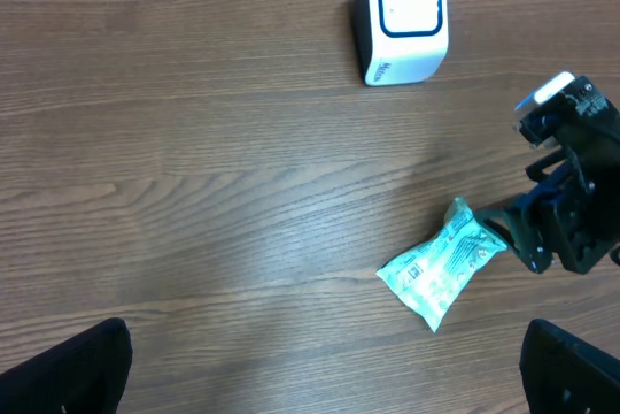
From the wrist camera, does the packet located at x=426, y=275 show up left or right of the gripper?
Should be right.
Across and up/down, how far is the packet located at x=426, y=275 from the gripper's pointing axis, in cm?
It's 11.5 centimeters to the right and 17.0 centimeters down in the gripper's frame.
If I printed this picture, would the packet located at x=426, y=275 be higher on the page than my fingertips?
Yes.
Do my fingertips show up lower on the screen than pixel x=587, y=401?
No.
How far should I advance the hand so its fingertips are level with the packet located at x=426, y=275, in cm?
Estimated 25.9 centimeters.
